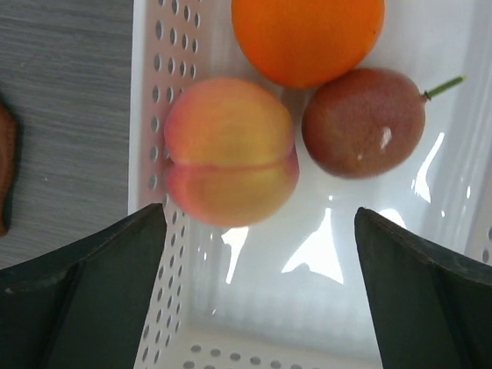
- To slide the peach away from the brownish-maroon fruit near 364,119, which way do I push it, left or right, from the camera's view?
- left
- Would the brownish-maroon fruit near 364,119 get closer to the centre if the camera's view shifted right?
- yes
